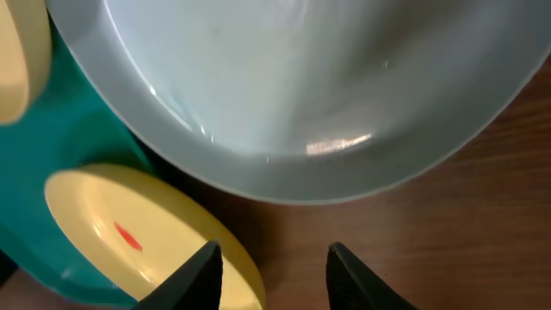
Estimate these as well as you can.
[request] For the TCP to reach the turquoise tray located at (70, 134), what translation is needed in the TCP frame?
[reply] The turquoise tray is 14.2 centimeters left, 0.3 centimeters up and 10.8 centimeters forward.
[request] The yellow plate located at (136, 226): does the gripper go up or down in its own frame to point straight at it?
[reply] In the gripper frame, the vertical direction toward the yellow plate located at (136, 226) is down.
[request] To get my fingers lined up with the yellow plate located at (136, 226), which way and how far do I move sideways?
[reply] It comes to 11.2 centimeters left.
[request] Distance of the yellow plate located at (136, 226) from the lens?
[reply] It's 22.7 centimeters away.
